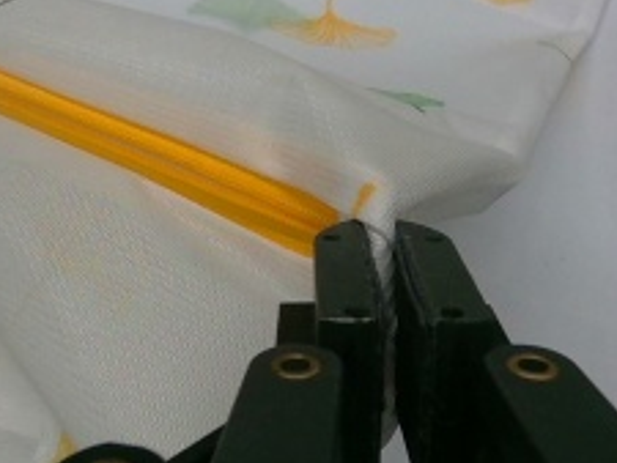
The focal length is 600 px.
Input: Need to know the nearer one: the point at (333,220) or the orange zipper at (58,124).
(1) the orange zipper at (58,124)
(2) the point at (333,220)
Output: 2
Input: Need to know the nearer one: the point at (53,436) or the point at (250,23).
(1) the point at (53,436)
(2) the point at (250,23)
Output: 1
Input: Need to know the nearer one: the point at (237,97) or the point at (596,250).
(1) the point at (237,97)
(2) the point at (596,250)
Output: 1
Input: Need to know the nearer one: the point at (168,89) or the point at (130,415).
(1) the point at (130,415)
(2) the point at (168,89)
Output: 1
